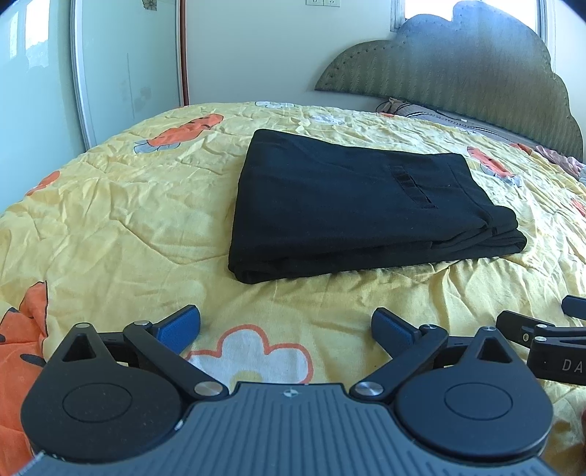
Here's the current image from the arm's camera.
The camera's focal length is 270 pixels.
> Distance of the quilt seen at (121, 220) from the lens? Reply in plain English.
From where the picture was taken, the quilt seen at (121, 220) is about 0.217 meters away.
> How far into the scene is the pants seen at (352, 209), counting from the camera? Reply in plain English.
From the lens, the pants seen at (352, 209) is about 0.199 meters away.
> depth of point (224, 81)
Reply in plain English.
From the viewpoint of this photo, point (224, 81) is 1.291 meters away.
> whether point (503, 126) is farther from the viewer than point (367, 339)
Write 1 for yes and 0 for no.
1
